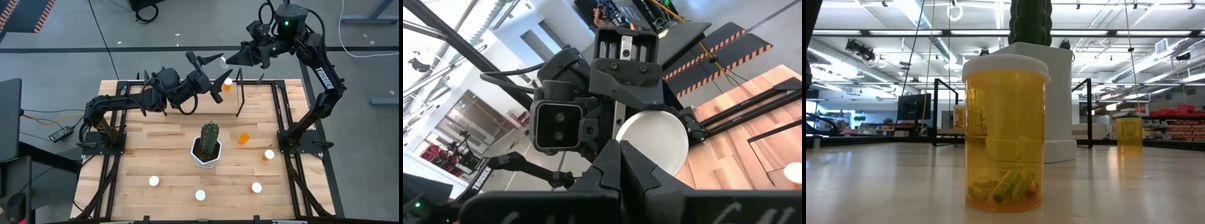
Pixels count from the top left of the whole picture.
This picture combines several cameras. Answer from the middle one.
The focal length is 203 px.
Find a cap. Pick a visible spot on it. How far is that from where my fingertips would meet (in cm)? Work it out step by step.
Where the fingertips would meet: at (620, 147), depth ≈ 10.9 cm
Cap: at (652, 143), depth ≈ 11.1 cm
Forward = object depth - fingertip depth = 11.1 - 10.9 = 0.2 cm
Right of the fingertips ≈ 1.8 cm
Down from the fingertips ≈ -0.2 cm
Distance = √(forward² + right² + down²) = √(0.2² + 1.8² + (-0.2)²) = 1.8 cm
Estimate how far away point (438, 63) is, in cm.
388.4
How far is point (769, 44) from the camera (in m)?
1.97
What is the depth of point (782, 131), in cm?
58.2
